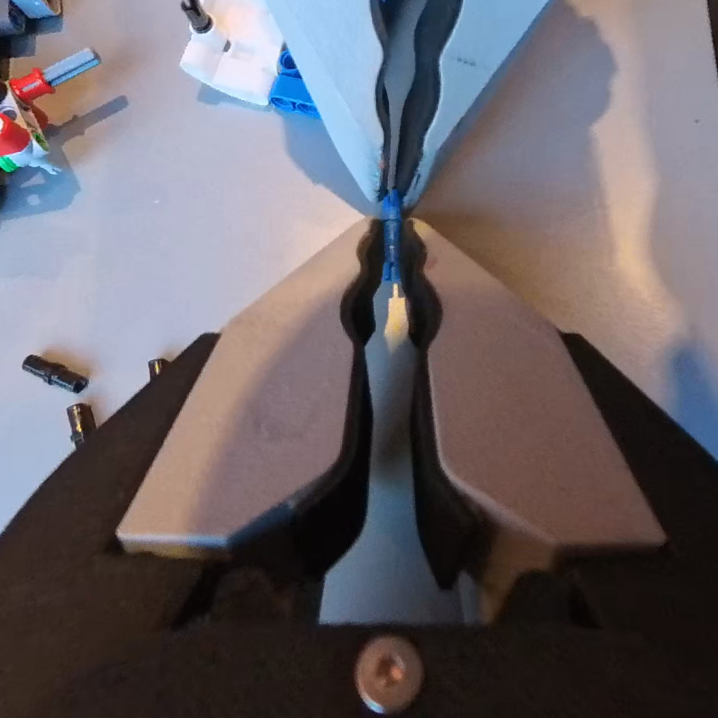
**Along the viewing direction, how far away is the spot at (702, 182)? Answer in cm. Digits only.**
14.1

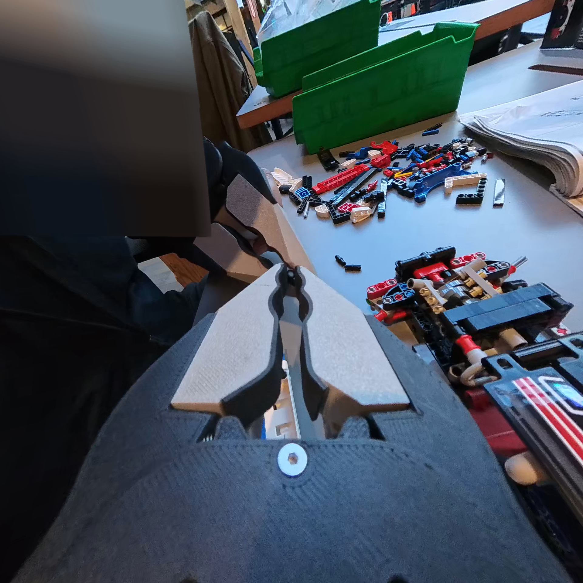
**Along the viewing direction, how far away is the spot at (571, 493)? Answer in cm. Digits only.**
6.7

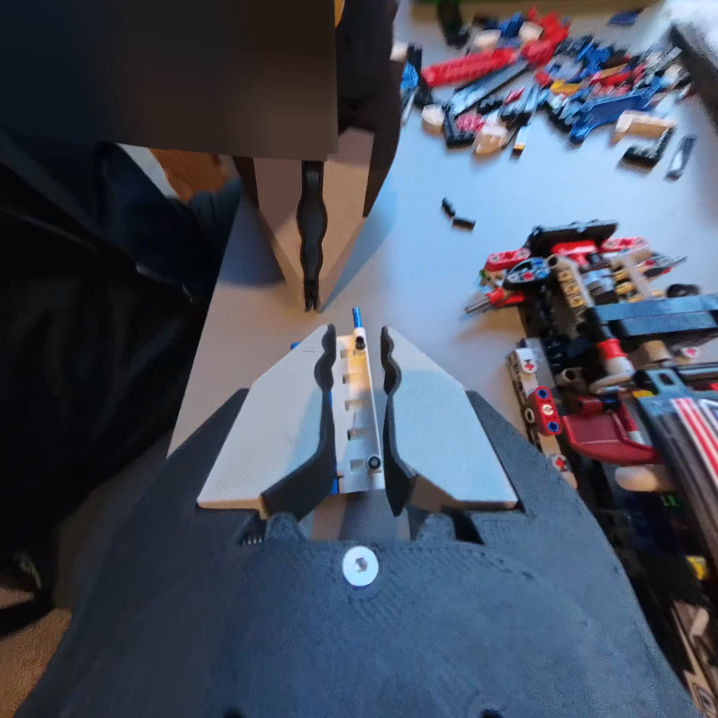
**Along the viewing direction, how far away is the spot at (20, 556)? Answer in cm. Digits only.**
23.3

